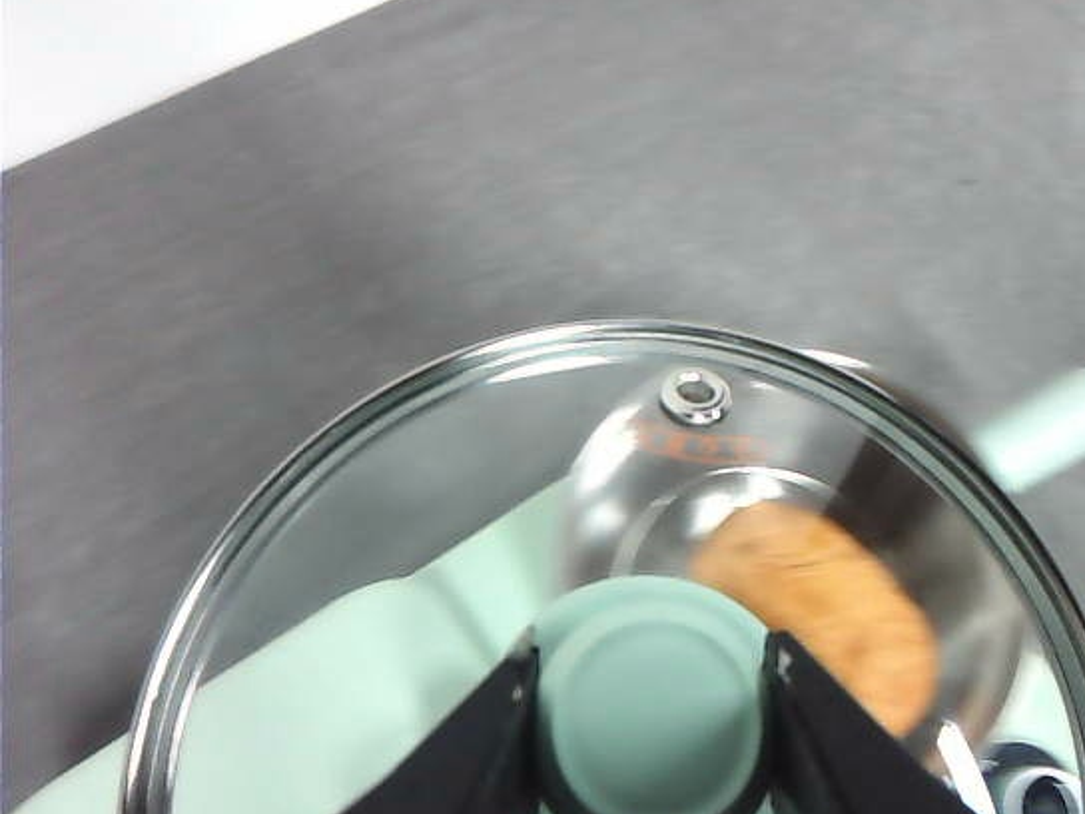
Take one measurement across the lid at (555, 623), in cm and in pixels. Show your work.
Real size: about 15.1 cm
Edge pixels: (172, 623), (1082, 623)
Size in the image = 1082 - 172 = 910 px
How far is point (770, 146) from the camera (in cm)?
52.5
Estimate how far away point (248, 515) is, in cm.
15.5
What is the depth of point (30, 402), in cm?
42.2
